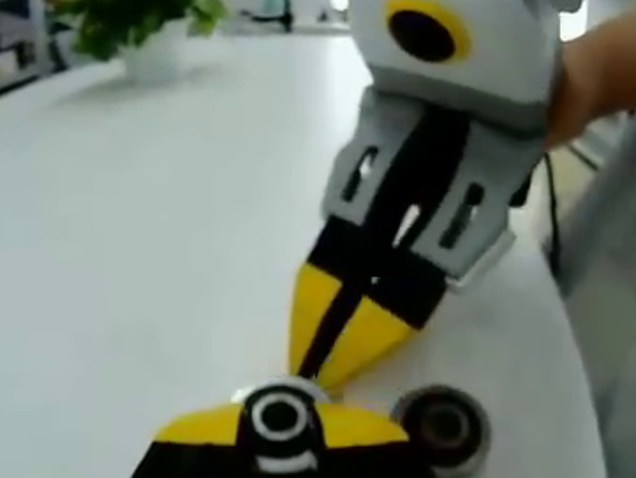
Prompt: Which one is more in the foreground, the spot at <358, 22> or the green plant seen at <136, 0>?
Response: the spot at <358, 22>

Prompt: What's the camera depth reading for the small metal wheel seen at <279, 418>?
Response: 11.9 centimetres

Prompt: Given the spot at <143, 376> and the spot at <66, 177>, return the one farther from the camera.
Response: the spot at <66, 177>

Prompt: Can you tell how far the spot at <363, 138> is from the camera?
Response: 15.1 centimetres

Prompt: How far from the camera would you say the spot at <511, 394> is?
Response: 15.0 centimetres

